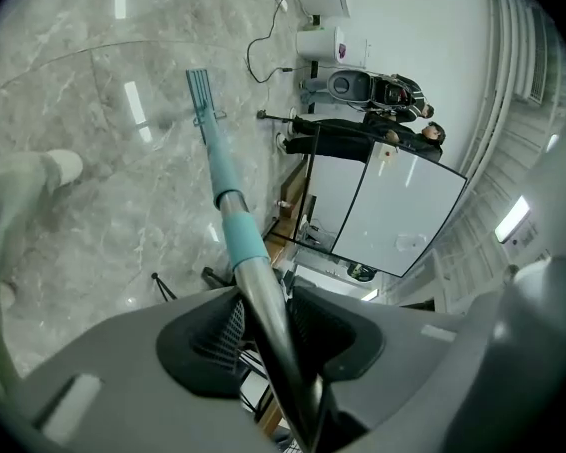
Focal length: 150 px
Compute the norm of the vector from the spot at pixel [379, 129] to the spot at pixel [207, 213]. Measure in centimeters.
162.8 centimeters
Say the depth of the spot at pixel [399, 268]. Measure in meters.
1.387 meters
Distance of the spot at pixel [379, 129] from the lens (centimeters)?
114.1 centimeters
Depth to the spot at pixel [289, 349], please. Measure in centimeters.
7.3 centimeters
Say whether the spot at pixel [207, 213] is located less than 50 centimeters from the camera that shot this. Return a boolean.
false
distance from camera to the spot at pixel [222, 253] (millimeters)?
1096 millimeters
